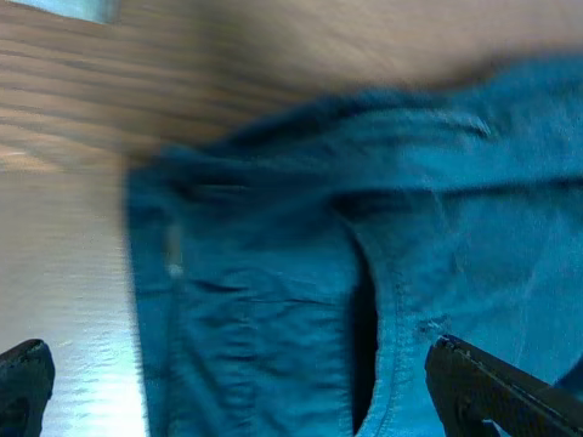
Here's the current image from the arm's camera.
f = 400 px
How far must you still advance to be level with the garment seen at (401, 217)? 0.163 m.
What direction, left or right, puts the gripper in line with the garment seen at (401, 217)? Right.
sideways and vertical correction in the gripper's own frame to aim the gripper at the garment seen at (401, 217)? 0.107 m right; 0.041 m down.
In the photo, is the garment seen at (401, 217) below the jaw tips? No.
